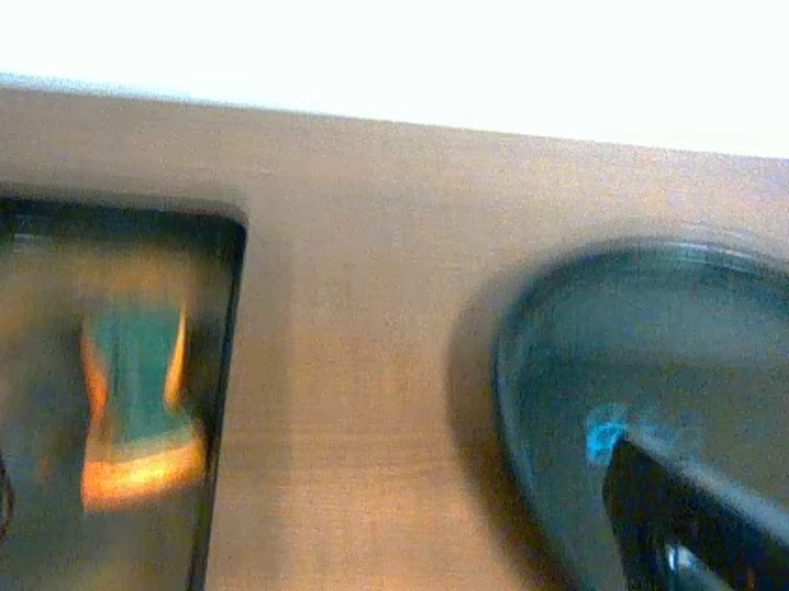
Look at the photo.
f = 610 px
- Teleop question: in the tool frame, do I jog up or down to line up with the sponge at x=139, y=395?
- The gripper should go down.
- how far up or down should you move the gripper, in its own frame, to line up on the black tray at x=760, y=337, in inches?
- It's 6.3 in down in the gripper's frame.
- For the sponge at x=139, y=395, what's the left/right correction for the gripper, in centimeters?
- 8.2 cm left, more or less.
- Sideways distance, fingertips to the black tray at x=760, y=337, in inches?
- 12.2 in right, roughly.
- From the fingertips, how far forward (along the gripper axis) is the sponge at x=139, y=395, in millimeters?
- Roughly 159 mm.
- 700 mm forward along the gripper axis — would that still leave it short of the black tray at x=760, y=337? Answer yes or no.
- no
